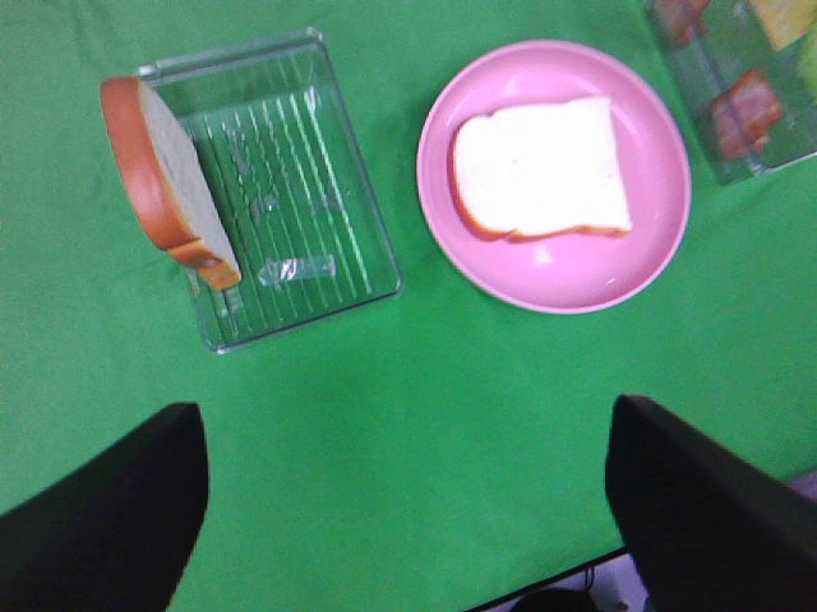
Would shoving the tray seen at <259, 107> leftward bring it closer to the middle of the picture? no
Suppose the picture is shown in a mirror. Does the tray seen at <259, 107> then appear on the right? yes
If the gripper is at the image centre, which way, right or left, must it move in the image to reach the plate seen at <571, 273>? right
